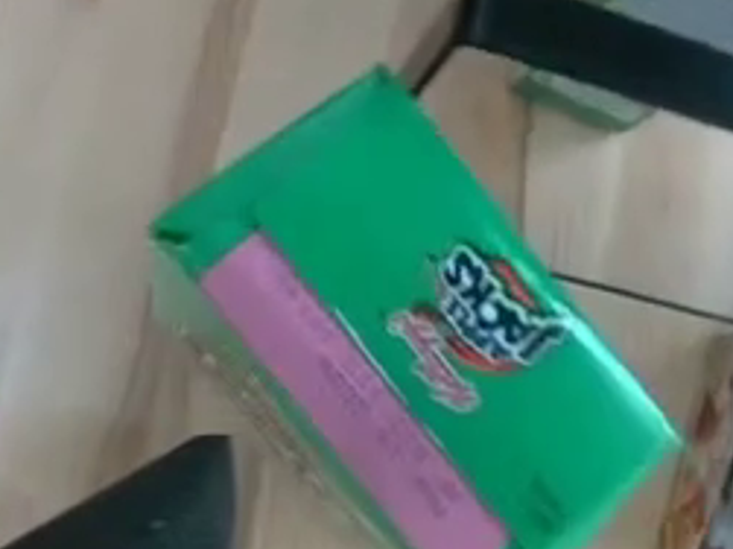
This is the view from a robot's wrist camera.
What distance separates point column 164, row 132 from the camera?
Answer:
~0.294 m
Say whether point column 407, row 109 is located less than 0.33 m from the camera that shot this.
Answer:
yes
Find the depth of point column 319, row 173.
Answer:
~0.131 m
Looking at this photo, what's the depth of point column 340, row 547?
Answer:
~0.244 m
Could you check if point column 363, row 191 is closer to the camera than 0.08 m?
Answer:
no
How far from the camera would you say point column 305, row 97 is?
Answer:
~0.305 m
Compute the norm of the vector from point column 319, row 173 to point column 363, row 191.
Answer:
~0.006 m
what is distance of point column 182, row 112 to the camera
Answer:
~0.296 m
